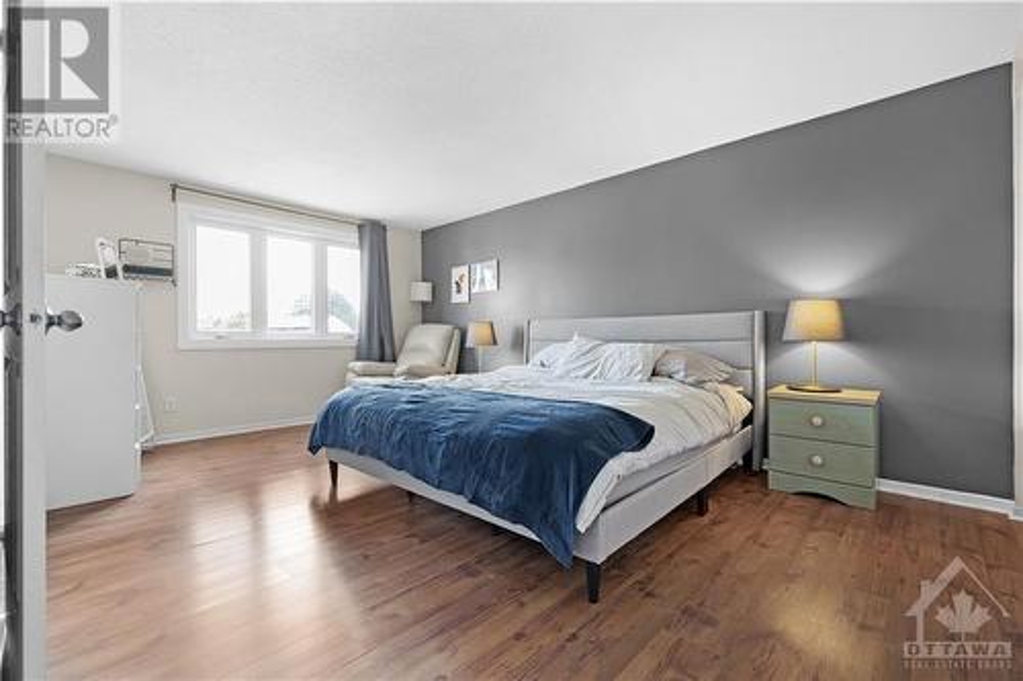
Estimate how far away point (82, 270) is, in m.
2.947
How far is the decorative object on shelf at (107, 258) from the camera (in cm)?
303.1
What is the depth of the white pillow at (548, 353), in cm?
378.7
